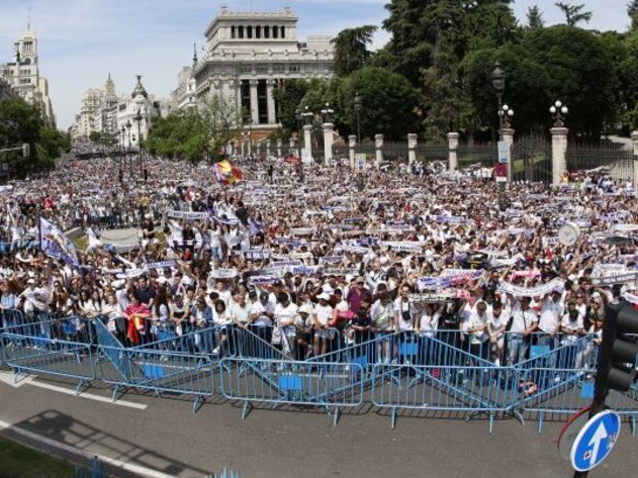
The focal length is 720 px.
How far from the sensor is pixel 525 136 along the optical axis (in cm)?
4867

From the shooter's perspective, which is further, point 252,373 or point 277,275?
point 277,275

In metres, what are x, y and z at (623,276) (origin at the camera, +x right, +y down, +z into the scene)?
(5.27, 0.62, 13.02)

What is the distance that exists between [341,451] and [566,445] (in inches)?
117

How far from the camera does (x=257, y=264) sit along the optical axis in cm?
1763

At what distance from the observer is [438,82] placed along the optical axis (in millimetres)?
62145

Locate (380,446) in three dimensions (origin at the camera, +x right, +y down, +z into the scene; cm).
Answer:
(81, 277, 1002)

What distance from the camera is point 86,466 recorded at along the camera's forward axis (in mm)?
9555

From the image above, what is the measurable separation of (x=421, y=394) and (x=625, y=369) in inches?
201

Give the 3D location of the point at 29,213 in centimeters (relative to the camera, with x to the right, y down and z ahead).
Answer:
(-1455, -127, 3534)

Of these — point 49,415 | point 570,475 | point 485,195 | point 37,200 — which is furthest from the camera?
point 37,200

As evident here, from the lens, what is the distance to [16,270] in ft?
64.2

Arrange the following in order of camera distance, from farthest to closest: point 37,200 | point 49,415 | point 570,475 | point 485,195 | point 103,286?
point 37,200, point 485,195, point 103,286, point 49,415, point 570,475

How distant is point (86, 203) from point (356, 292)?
88.9 feet

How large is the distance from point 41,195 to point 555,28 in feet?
127

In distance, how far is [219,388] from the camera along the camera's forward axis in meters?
11.9

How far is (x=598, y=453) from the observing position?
6972mm

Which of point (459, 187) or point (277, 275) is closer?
point (277, 275)

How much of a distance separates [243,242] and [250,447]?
11.9 m

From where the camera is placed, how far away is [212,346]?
41.8ft

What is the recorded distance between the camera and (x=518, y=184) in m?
36.4

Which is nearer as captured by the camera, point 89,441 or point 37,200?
point 89,441

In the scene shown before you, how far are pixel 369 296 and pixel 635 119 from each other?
4522 centimetres
